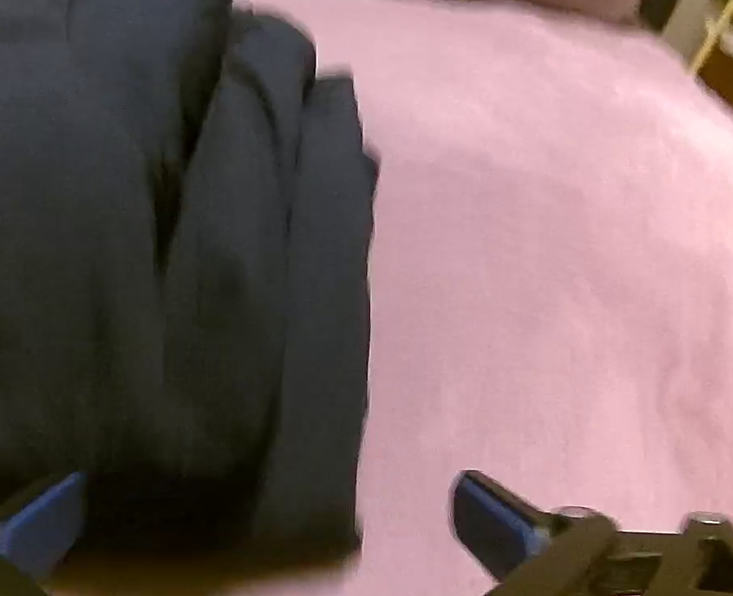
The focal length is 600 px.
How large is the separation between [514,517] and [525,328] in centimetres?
19.5

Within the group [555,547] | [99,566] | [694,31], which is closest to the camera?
[555,547]

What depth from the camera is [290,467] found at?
190mm

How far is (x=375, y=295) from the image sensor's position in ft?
0.96

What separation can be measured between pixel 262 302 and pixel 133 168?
0.05 m

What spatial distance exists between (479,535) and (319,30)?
0.50m

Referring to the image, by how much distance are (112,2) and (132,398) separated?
7.19 inches

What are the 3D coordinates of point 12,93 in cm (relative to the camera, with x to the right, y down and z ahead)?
(-11.0, -6.8, 16.4)

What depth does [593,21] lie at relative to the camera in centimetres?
65.3

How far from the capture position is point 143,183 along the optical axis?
15.8 centimetres

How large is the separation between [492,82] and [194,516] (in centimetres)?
42.2

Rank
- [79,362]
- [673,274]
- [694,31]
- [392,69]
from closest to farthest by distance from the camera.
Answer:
1. [79,362]
2. [673,274]
3. [392,69]
4. [694,31]

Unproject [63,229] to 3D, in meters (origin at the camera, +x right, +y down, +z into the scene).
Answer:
(-0.074, -0.018, 0.137)

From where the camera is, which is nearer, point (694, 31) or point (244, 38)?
point (244, 38)

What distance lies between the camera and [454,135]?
0.41m

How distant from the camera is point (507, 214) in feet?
1.16

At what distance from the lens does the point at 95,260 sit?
136 mm

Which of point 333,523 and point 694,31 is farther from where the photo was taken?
point 694,31

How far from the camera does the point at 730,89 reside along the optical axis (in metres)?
1.84

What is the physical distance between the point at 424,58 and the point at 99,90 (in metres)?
0.38

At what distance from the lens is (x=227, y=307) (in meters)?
0.15

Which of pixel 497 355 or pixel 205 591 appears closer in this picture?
pixel 205 591

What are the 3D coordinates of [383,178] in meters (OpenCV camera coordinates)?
(0.011, -0.070, 0.361)
